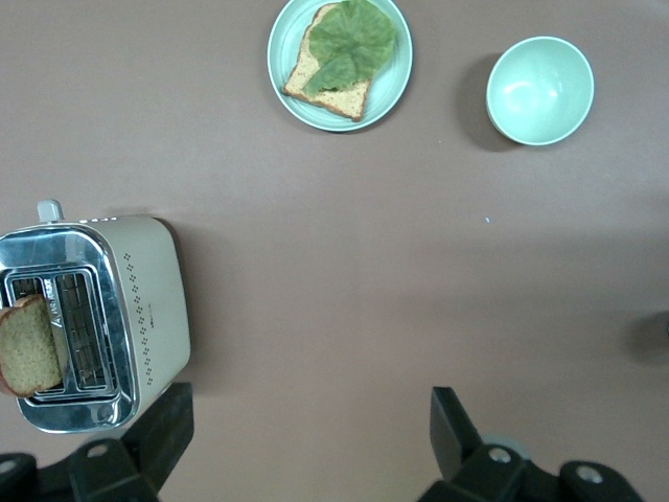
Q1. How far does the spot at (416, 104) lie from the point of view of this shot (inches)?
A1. 22.8 inches

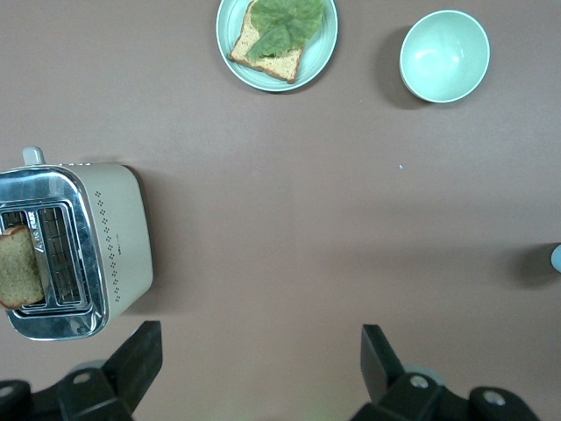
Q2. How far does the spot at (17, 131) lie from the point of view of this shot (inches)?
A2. 24.4 inches

